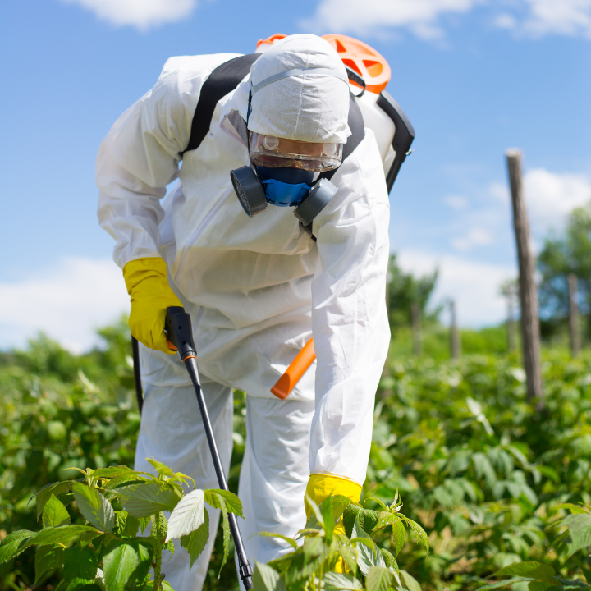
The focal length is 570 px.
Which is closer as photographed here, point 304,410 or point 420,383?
point 304,410

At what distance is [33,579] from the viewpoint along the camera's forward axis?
2.54m

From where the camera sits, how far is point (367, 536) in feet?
3.52

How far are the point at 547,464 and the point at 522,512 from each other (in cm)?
87

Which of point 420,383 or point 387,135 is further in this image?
point 420,383

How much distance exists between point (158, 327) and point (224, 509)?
938 mm

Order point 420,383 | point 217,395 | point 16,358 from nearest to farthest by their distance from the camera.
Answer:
point 217,395
point 420,383
point 16,358

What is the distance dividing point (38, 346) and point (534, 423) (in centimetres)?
1745

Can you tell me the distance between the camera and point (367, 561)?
1.01 metres

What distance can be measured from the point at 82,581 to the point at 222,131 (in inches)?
50.9

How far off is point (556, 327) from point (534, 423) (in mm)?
32382

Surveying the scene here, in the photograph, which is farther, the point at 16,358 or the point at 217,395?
the point at 16,358

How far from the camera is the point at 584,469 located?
2.82 meters

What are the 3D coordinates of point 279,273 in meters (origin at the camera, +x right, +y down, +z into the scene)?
(-0.06, -0.07, 1.96)

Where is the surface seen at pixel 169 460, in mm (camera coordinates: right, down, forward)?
(-467, 610, 2107)

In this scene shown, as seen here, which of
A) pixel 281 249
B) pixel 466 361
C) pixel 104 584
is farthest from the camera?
pixel 466 361

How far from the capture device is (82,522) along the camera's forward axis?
1.42 meters

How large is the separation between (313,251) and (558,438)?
246cm

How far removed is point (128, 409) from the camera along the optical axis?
3.06 meters

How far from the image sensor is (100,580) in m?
1.03

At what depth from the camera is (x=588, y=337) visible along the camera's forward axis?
31375mm

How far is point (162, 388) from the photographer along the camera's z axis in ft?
7.07

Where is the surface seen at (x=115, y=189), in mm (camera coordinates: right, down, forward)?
(-658, -388, 2074)
